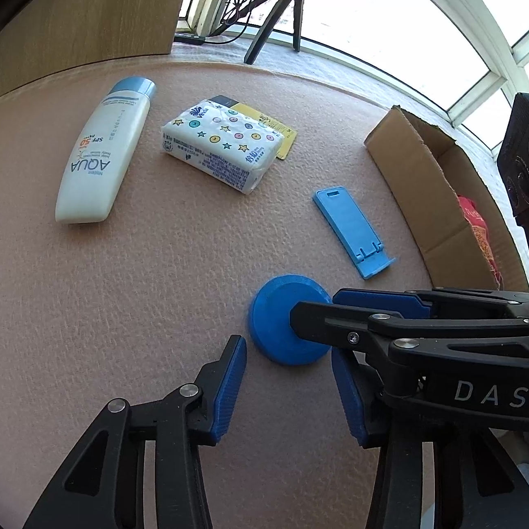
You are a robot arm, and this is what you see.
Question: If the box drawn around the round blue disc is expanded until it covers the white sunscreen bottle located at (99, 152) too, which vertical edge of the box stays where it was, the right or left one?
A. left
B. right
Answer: B

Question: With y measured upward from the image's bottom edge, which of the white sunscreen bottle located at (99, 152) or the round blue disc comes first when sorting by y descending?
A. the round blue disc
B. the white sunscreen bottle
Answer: B

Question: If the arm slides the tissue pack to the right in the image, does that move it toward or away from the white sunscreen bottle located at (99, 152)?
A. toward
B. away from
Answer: B

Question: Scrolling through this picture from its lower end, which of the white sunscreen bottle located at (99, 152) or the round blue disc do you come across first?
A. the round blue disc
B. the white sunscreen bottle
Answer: A

